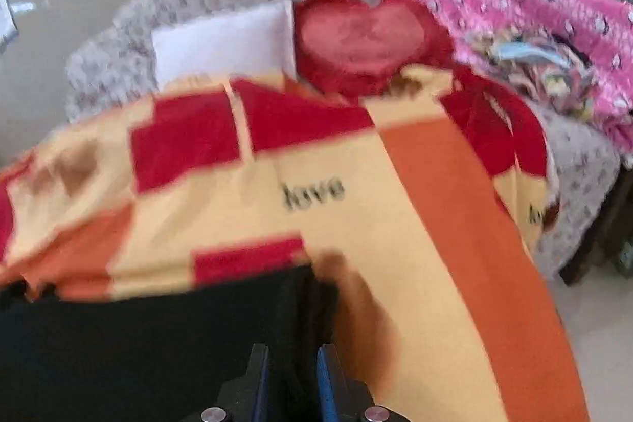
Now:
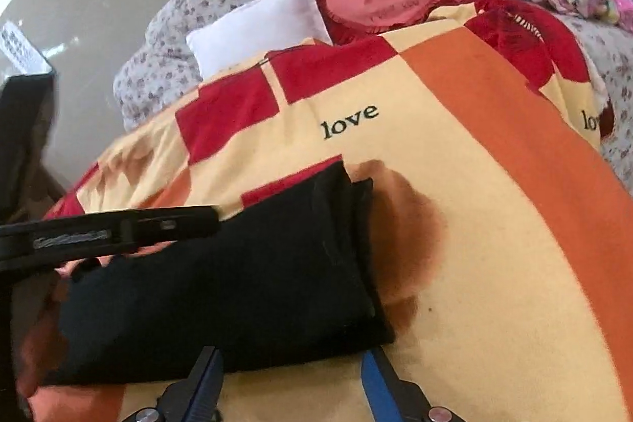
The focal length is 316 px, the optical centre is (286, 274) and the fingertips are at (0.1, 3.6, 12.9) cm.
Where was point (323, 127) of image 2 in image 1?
[286, 194]
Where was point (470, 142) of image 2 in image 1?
[430, 250]
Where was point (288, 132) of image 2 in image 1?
[248, 190]
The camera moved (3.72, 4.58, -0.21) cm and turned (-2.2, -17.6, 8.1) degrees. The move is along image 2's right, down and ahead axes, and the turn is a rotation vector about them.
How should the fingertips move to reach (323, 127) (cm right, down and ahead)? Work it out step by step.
Same point in image 1: (286, 194)
Lens distortion: too large to triangulate
Estimated depth: about 26.8 cm
Right of the camera: about 3.4 cm
Down from the camera: about -13.6 cm
Offset = (right, down, depth) - fingertips = (3.4, -13.6, 26.8) - (0.1, 3.6, 12.9) = (3.3, -17.2, 13.9) cm
Between the fingers? no
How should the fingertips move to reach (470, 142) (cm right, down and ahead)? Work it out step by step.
Same point in image 1: (430, 250)
Lens distortion: too large to triangulate
Estimated depth: about 16.4 cm
Right of the camera: about 11.7 cm
Down from the camera: about -8.4 cm
Offset = (right, down, depth) - fingertips = (11.7, -8.4, 16.4) - (0.1, 3.6, 12.9) = (11.6, -12.0, 3.5) cm
Between the fingers? no
